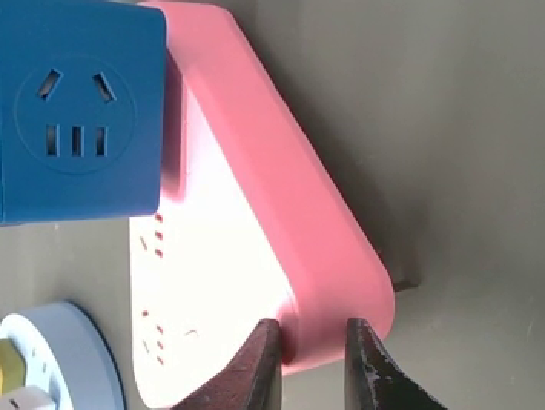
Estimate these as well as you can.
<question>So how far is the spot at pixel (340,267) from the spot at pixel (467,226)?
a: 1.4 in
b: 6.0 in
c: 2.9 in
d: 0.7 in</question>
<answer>a</answer>
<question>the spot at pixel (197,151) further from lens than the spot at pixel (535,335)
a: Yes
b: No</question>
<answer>a</answer>
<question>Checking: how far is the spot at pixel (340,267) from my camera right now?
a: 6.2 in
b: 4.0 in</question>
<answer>a</answer>
